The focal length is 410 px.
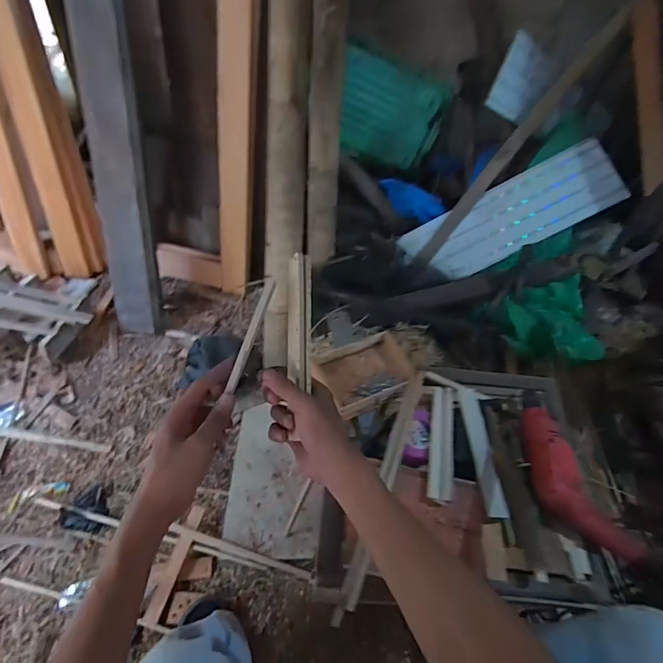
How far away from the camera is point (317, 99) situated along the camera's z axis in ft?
3.287

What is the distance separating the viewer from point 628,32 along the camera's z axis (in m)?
0.926

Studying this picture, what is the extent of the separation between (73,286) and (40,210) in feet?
0.762

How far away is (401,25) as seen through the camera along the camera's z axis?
123.6cm

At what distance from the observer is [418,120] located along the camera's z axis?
4.558ft

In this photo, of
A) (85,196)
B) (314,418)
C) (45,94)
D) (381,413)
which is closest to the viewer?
(314,418)

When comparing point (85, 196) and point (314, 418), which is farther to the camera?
point (85, 196)

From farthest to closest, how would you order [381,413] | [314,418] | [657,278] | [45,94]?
1. [657,278]
2. [45,94]
3. [381,413]
4. [314,418]

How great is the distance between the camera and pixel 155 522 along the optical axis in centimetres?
36.8

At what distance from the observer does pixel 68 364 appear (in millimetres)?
1126

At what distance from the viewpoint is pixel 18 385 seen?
3.542ft

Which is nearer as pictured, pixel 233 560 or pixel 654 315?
pixel 233 560

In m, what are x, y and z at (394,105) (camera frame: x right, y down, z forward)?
(0.229, -0.808, 1.397)

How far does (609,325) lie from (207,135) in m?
1.368

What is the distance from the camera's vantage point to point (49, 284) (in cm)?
129.5

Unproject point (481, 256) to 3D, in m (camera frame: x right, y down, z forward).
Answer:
(0.455, -0.228, 1.200)

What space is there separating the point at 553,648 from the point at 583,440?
24.00 inches

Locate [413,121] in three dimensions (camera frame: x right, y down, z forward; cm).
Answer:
(29.6, -75.2, 140.0)

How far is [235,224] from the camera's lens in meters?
1.211

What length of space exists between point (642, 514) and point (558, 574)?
59.5cm

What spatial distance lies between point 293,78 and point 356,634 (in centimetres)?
111.1

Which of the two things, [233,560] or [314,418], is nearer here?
[314,418]

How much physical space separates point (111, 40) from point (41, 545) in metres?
1.076
